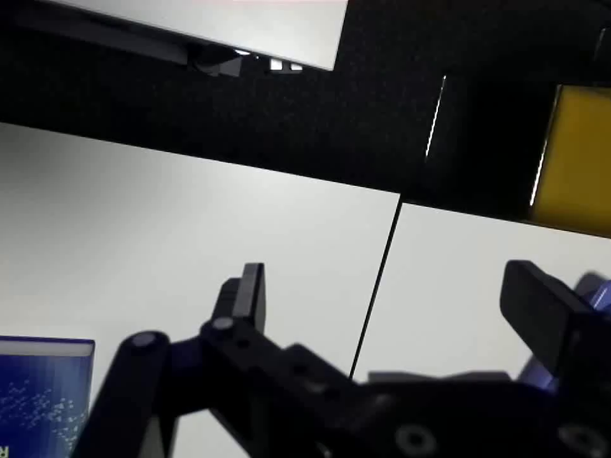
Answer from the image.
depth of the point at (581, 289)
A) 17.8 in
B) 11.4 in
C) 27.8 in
C) 27.8 in
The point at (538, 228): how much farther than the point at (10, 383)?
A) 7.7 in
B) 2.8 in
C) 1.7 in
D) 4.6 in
A) 7.7 in
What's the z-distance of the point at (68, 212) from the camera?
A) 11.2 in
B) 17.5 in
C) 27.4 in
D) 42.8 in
B) 17.5 in
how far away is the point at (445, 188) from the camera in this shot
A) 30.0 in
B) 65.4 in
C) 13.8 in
B) 65.4 in
